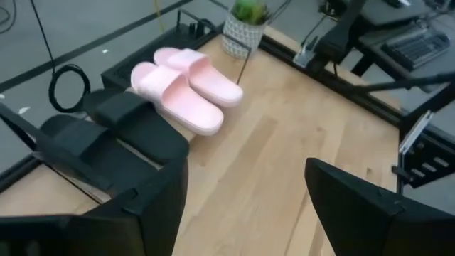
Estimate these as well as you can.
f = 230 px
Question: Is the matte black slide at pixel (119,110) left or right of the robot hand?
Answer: left

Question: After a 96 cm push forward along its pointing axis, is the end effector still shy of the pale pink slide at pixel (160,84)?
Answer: no

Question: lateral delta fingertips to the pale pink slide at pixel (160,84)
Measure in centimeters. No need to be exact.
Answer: left: 16 cm

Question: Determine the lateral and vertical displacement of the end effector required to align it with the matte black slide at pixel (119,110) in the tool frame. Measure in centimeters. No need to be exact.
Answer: left: 22 cm, down: 6 cm

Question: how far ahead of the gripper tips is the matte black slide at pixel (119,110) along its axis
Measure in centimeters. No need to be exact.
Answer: 32 cm

